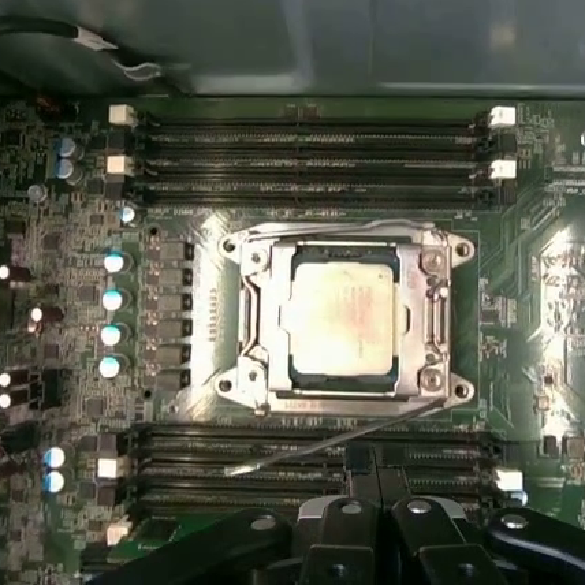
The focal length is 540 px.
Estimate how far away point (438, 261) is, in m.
0.212
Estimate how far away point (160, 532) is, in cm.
19.6
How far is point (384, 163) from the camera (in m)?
0.220
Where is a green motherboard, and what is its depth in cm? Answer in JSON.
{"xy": [578, 328], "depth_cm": 21.5}
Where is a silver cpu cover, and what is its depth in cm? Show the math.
Position in the image: (347, 305)
Edge pixels: (241, 316), (450, 318)
Apparent span = sqrt((450 - 241)**2 + (318 - 316)**2) = 209 px
Physical span ~ 8.2 cm
Distance from the camera = focal length * physical span / apparent span = 540 * 8.2 / 209 = 21.2 cm
